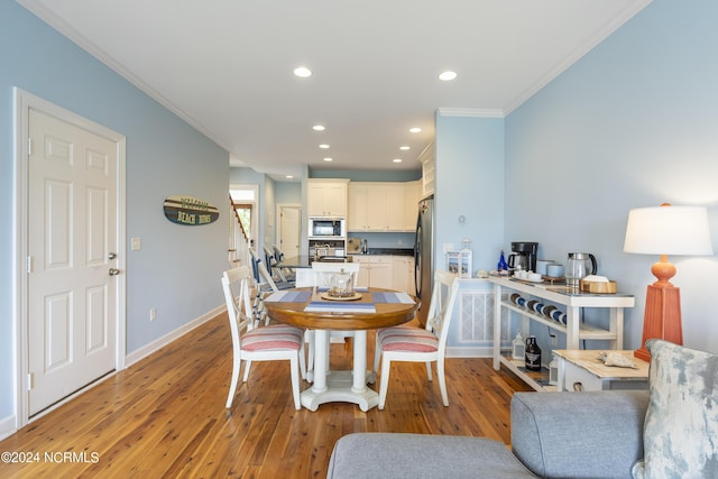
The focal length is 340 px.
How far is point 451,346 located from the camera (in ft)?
11.6

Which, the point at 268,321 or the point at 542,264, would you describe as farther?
the point at 268,321

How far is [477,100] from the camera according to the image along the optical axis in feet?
11.2

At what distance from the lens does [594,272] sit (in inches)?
92.0

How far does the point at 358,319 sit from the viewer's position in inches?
81.6

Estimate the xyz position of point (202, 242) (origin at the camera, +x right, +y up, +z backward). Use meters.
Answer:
(-2.13, -0.05, -4.62)

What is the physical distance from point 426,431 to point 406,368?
3.58 feet

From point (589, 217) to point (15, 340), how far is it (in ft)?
12.5

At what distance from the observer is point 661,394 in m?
1.03

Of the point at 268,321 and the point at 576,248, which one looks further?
the point at 268,321

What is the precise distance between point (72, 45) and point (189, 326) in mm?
3072

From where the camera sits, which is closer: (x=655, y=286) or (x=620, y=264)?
(x=655, y=286)

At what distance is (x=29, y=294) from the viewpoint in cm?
212

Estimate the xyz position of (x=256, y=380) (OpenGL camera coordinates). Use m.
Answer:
(-0.86, -1.19, -2.85)

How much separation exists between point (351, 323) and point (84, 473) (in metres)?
1.54

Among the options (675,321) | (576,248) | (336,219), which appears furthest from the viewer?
(336,219)

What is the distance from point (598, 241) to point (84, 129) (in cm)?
383

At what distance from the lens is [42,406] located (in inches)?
88.2

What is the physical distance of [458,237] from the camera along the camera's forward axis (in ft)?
12.0

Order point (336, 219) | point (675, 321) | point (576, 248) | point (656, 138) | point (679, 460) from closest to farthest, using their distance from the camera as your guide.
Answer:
1. point (679, 460)
2. point (675, 321)
3. point (656, 138)
4. point (576, 248)
5. point (336, 219)

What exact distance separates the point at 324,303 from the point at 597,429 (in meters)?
1.63

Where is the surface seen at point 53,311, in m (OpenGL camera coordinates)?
(-2.09, -0.49, -2.31)

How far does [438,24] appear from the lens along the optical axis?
7.23 feet
